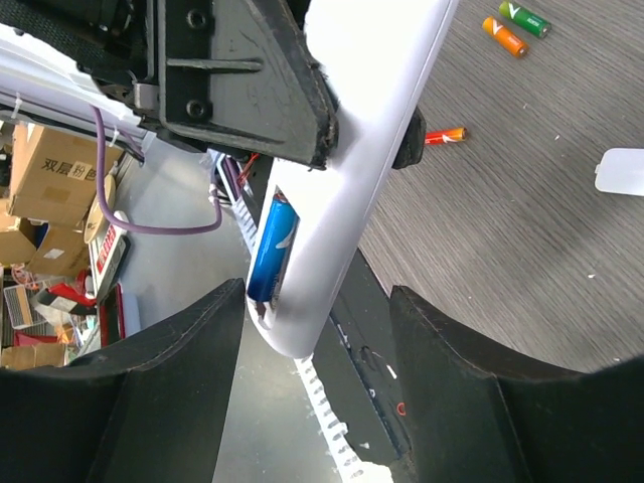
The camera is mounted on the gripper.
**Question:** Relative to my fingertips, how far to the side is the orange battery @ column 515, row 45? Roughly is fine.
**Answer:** 5 in to the right.

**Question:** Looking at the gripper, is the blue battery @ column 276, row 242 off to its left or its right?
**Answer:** Left.

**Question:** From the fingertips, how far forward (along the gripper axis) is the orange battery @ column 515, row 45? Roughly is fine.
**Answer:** 8 in.

